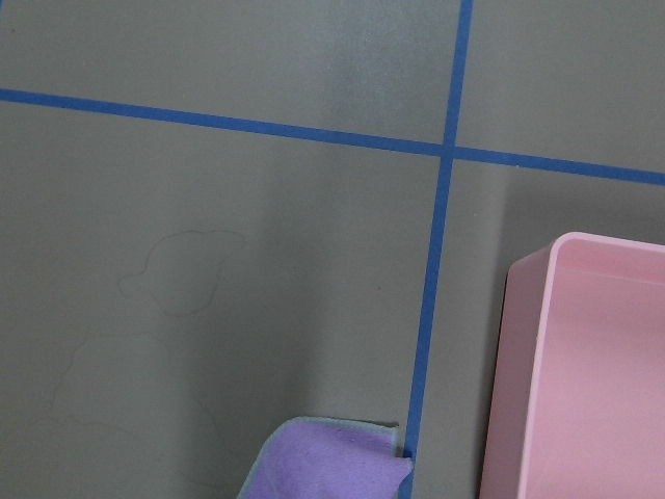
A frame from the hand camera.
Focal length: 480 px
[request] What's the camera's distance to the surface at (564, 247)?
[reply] About 0.306 m.
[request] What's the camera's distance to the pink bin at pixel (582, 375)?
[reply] About 0.371 m.
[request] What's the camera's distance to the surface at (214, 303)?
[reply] About 0.387 m.
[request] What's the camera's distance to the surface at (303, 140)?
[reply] About 0.397 m.
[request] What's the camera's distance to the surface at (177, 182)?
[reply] About 0.397 m.
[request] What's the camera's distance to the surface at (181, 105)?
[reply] About 0.403 m.
